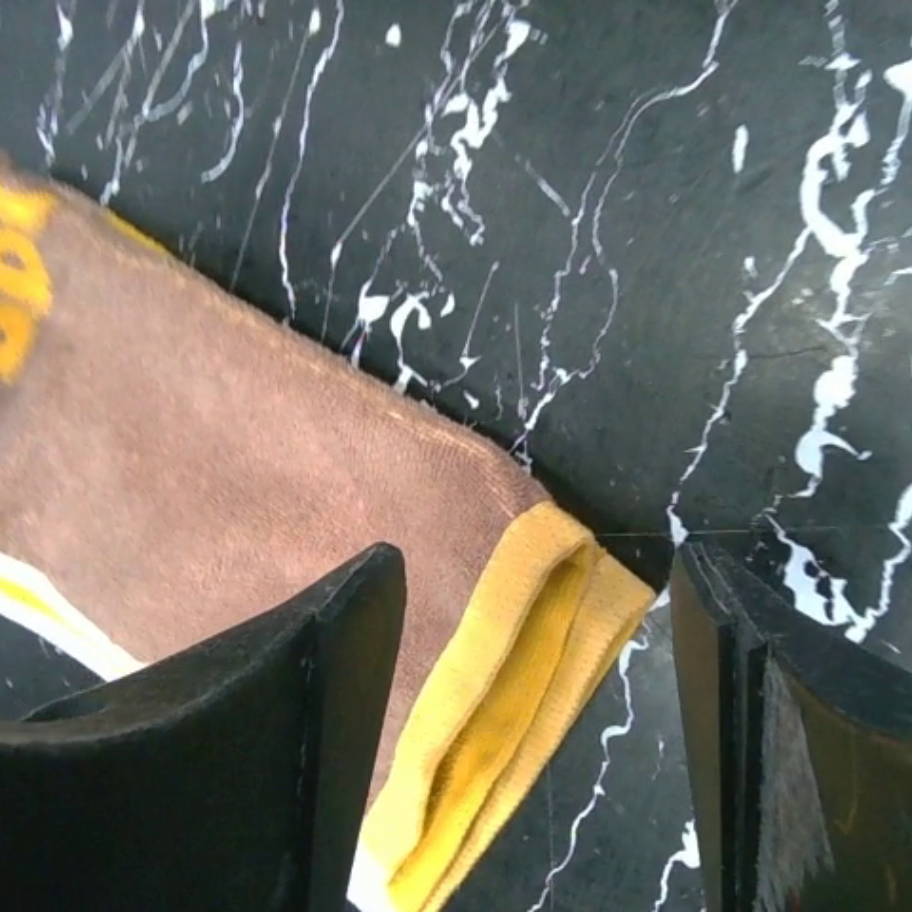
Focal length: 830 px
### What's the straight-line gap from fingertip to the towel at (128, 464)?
16.1 centimetres.

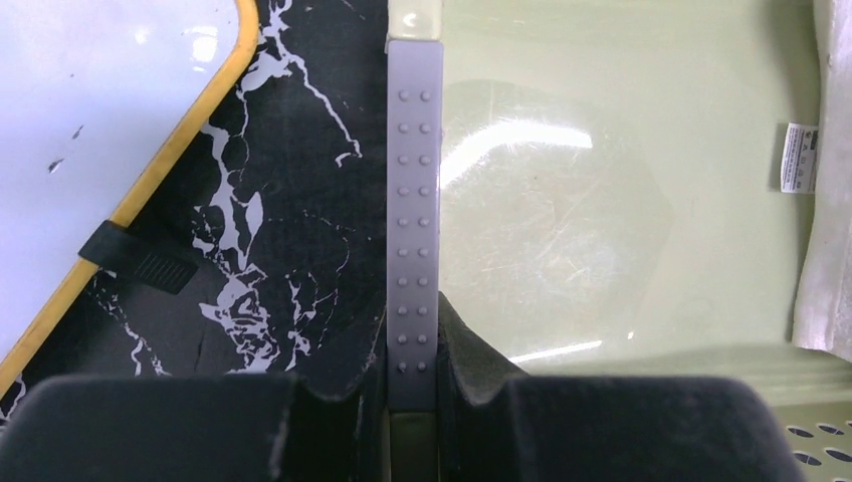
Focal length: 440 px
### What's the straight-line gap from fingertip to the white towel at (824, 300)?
18.3 centimetres.

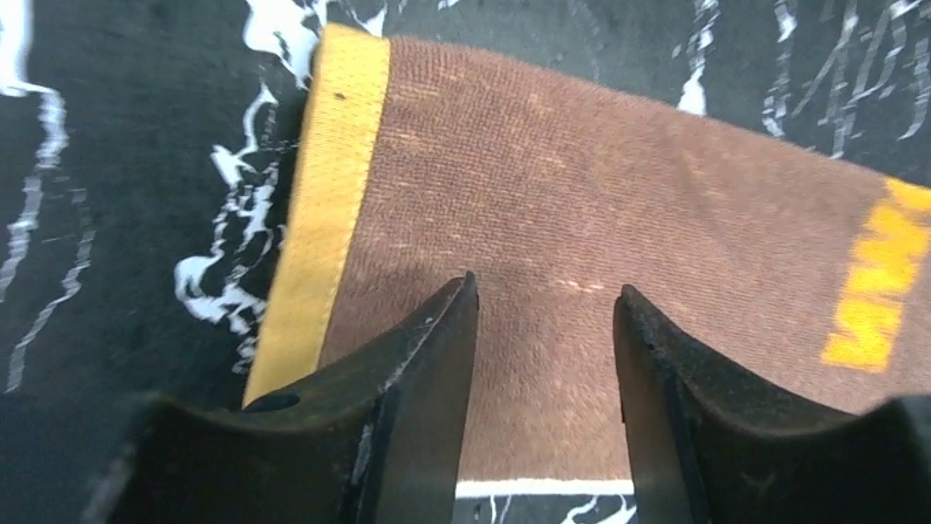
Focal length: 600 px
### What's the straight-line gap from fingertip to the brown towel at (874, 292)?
15.0 centimetres.

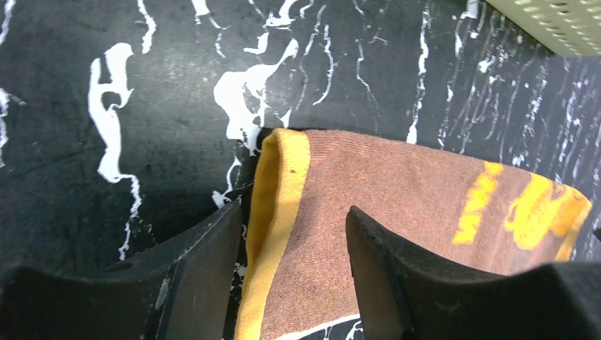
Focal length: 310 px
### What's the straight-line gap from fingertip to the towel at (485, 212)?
22.0 centimetres.

